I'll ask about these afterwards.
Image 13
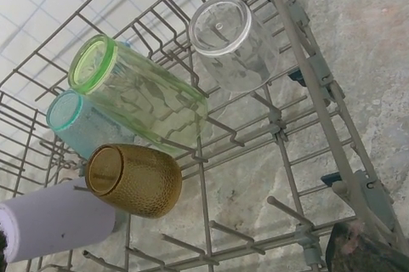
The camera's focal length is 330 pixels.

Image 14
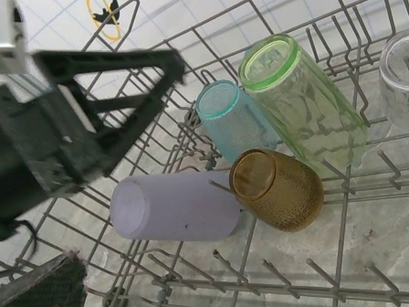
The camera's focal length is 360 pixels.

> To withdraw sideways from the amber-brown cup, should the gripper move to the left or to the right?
Left
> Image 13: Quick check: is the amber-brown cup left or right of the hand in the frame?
Left
